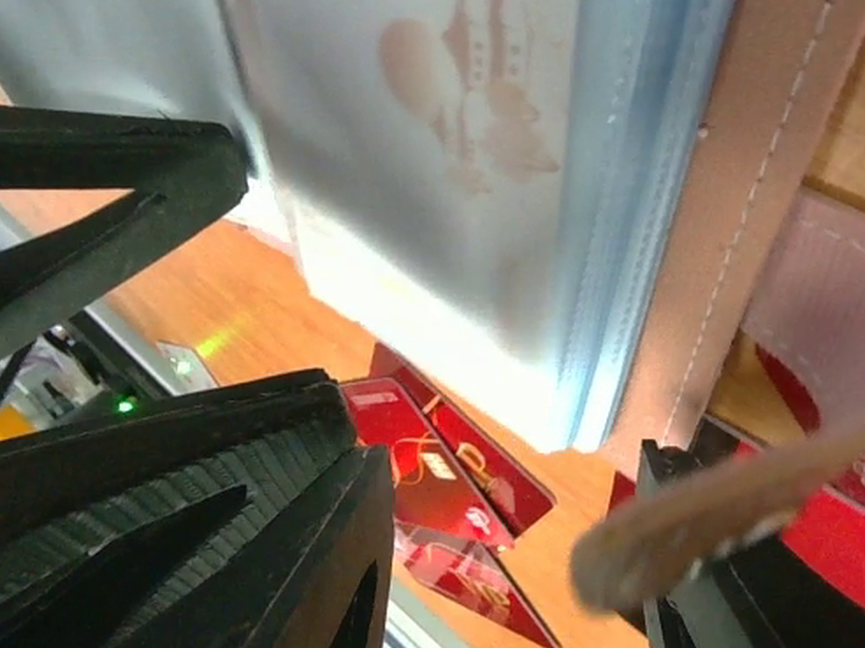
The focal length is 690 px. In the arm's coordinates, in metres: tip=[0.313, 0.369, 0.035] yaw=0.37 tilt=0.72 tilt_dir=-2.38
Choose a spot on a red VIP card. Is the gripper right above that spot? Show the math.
Red VIP card: at (517, 496)
Spot straight below the gripper: (563, 427)
Gap right in the image ≈ -0.020 m
Gap up in the image ≈ -0.059 m
Image right, in the arm's axes = (cos(yaw), sin(yaw)) = (cos(0.37), sin(0.37)) = (0.932, 0.362)
Image up, in the arm's axes = (-sin(yaw), cos(yaw)) = (-0.362, 0.932)
Move = gap right × image right + gap up × image up = -0.020 × (0.932, 0.362) + (-0.059) × (-0.362, 0.932) = (0.003, -0.062) m
Goal = tip + move = (0.313, 0.369) + (0.003, -0.062) = (0.316, 0.307) m
Distance to move = √(0.003² + (-0.062)²) = 0.062 m
Lined up (within 0.02 m)? 0.062 ≥ 0.02, so no
